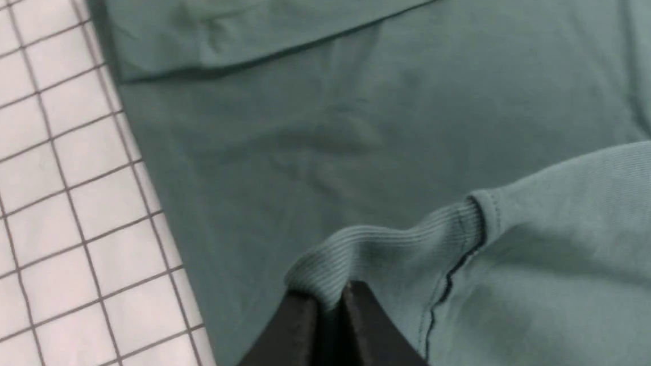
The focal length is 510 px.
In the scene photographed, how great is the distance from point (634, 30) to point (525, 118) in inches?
3.74

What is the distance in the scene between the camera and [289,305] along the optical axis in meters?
0.101

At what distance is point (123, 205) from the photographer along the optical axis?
34.1cm

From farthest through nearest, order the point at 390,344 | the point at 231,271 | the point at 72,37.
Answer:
1. the point at 72,37
2. the point at 231,271
3. the point at 390,344

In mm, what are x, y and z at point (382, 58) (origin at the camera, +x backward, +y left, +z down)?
(-350, -39, -85)

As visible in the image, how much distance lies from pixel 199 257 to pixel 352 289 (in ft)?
0.780

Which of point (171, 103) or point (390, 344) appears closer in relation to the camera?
point (390, 344)

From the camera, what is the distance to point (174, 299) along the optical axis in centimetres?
32.3

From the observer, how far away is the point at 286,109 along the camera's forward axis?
0.347 m

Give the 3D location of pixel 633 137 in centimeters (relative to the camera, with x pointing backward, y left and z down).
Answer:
(-32.7, -19.3, -2.8)

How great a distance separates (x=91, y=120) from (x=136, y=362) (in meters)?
0.167

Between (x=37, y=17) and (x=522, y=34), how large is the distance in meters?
0.346

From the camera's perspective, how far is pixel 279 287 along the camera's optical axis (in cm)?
32.0

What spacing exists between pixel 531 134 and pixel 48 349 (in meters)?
0.336

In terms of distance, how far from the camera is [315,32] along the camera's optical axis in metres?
0.355

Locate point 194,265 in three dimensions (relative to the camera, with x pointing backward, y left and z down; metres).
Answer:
(-0.327, 0.084, 0.053)

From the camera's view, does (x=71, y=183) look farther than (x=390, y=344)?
Yes

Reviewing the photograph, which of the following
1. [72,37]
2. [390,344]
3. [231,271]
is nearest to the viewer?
[390,344]

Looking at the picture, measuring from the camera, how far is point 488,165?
0.329 metres

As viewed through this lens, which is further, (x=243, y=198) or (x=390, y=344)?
(x=243, y=198)

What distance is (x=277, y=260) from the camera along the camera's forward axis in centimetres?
32.4

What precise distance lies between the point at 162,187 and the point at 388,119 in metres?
0.157

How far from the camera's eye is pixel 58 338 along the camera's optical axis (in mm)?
323
